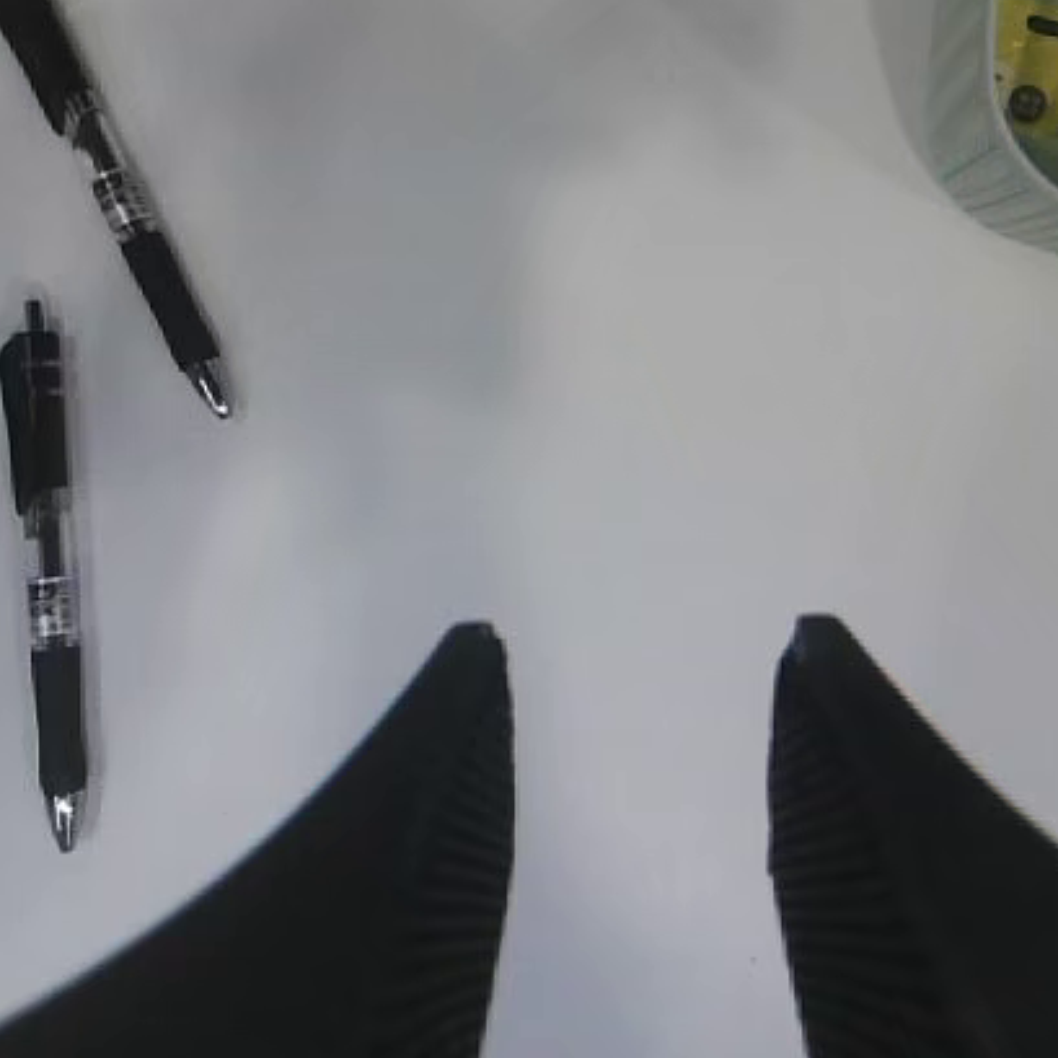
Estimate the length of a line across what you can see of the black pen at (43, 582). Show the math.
True size ≈ 14.5 cm
Endpoints: (27, 306), (60, 846)
Size in pixels = √((60 − 27)² + (846 − 306)²) = 541 px
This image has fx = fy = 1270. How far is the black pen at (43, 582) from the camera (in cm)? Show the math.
Depth = focal length × true size ÷ size in pixels = 1270 × 14.5 ÷ 541 = 34.0 cm
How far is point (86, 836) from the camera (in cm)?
34.7
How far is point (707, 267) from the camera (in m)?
0.362
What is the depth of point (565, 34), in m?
0.364
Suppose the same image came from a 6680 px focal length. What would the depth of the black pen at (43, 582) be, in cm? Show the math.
Depth = focal length × true size ÷ size in pixels = 6680 × 14.5 ÷ 541 = 179.0 cm
